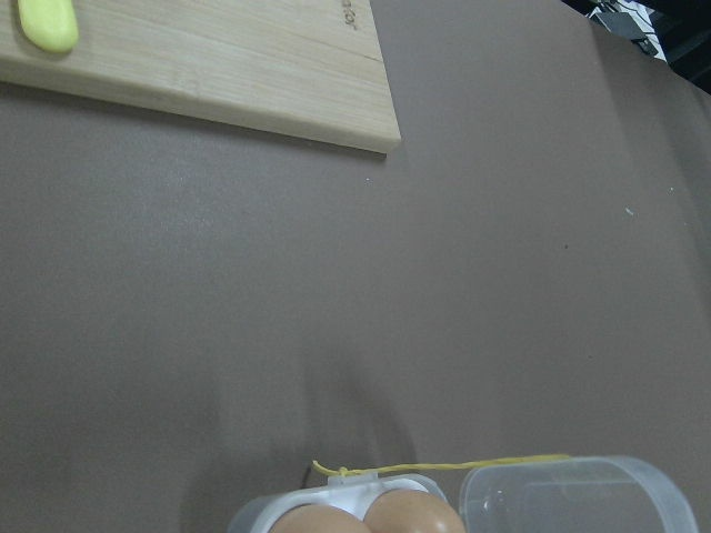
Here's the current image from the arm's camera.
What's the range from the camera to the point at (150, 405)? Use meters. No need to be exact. It's about 0.22 m away.
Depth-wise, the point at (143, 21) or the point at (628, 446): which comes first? The point at (143, 21) is closest.
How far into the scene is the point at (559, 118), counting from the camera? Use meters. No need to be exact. Close to 0.52 m.
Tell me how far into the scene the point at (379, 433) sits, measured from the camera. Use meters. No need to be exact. The depth is 0.28 m.
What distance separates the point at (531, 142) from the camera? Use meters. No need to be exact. The point at (531, 142) sits about 0.47 m away.
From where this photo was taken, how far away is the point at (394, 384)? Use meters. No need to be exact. It's roughly 0.29 m from the lens.
